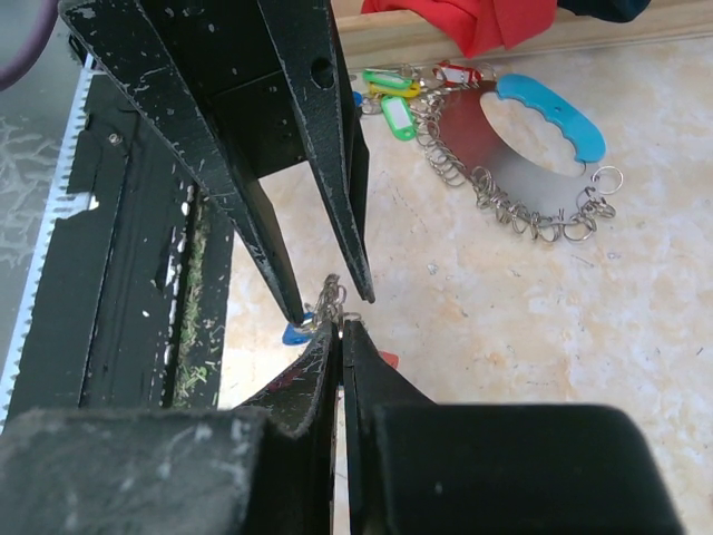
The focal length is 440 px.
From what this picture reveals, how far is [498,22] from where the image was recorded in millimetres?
338

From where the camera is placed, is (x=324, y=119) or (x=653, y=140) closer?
(x=324, y=119)

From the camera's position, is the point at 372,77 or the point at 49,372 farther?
the point at 372,77

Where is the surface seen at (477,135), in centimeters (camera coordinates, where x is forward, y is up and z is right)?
(38.6, 12.0, 10.7)

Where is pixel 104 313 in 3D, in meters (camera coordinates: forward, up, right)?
(0.346, -0.034, -0.202)

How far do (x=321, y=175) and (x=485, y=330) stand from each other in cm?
22.8

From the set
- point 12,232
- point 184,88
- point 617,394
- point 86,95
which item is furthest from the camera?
point 86,95

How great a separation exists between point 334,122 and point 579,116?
0.332 metres

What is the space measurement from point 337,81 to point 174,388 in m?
0.288

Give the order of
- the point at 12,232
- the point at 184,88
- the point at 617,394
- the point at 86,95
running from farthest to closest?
1. the point at 86,95
2. the point at 12,232
3. the point at 617,394
4. the point at 184,88

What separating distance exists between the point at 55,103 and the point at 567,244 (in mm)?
487

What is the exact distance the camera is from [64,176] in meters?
0.387

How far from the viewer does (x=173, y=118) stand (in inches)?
5.43

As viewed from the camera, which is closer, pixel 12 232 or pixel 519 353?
pixel 519 353

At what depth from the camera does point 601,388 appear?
31.6 centimetres

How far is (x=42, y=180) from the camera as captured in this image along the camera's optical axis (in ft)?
1.269

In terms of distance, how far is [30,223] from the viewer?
0.373 m

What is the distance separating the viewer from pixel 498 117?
1.289ft

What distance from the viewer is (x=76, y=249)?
363 millimetres

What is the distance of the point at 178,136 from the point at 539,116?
1.146ft

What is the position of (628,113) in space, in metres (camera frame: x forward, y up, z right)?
(0.390, 0.143, 0.246)

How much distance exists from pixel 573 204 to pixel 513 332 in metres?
0.123

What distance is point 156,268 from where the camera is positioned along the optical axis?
0.359m
